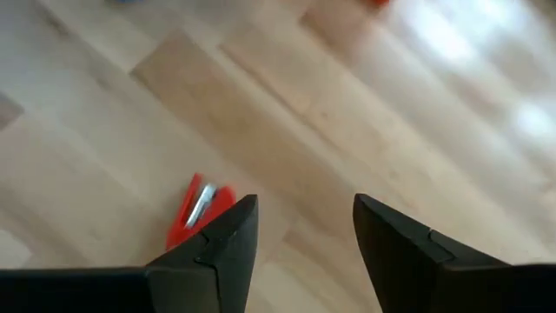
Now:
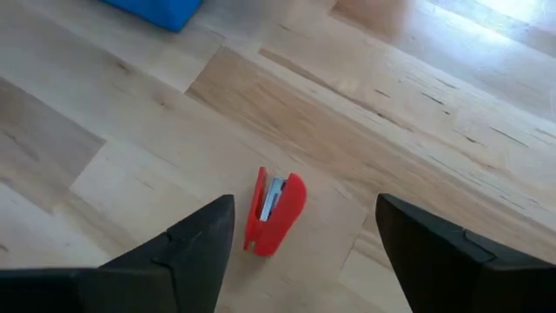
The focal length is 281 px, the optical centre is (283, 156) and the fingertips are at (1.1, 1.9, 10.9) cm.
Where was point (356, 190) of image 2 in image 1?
[284, 207]
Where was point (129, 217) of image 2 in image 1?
[43, 202]
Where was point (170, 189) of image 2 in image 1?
[95, 178]
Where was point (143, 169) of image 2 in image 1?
[66, 149]
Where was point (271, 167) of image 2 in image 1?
[206, 173]
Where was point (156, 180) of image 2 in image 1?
[80, 164]
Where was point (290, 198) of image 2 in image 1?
[219, 208]
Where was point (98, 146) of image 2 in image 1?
[15, 114]
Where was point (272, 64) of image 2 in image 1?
[229, 63]
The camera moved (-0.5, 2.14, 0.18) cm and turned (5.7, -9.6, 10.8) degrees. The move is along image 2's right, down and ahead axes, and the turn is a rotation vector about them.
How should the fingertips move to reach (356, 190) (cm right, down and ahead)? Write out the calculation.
Same point in image 1: (284, 207)
Lens distortion: small
Corrected for the turn = (284, 207) rotated by (-5.7, 9.6, -10.8) degrees = (345, 232)
Parallax in y = 232 - 190 = 42 px
Pixels from centre = 232 - 156 = 76 px
Depth = (focal length * move down - pixels from centre * move ahead) / parallax = (281 * 2.14 - 76 * 0.18) / 42 = (601.34 - 13.68) / 42 = 587.66 / 42 = 14.0 cm
Right of the camera = (x - centre x) * depth / focal length = (356 - 283) * 14.0 / 281 = 3.6 cm
Down from the camera = (y - centre y) * depth / focal length = (190 - 156) * 14.0 / 281 = 1.7 cm
Offset = (right, down, depth) - fingertips = (3.6, 1.7, 14.0) - (1.1, 1.9, 10.9) = (2.5, -0.2, 3.1) cm
If I closed now, would that point be between the fingertips? no
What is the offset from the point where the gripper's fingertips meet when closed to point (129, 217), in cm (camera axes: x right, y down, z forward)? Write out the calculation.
Same point in image 1: (43, 202)
Lens distortion: small
Corrected for the turn = (43, 202) rotated by (-5.7, 9.6, -10.8) degrees = (123, 261)
Parallax in y = 261 - 217 = 44 px
Pixels from centre = 261 - 156 = 105 px
Depth = (focal length * move down - pixels from centre * move ahead) / parallax = (281 * 2.14 - 105 * 0.18) / 44 = (601.34 - 18.9) / 44 = 582.44 / 44 = 13.2 cm
Right of the camera = (x - centre x) * depth / focal length = (129 - 283) * 13.2 / 281 = -7.2 cm
Down from the camera = (y - centre y) * depth / focal length = (217 - 156) * 13.2 / 281 = 2.9 cm
Offset = (right, down, depth) - fingertips = (-7.2, 2.9, 13.2) - (1.1, 1.9, 10.9) = (-8.3, 1.0, 2.3) cm
If I closed now, would that point be between the fingertips? no
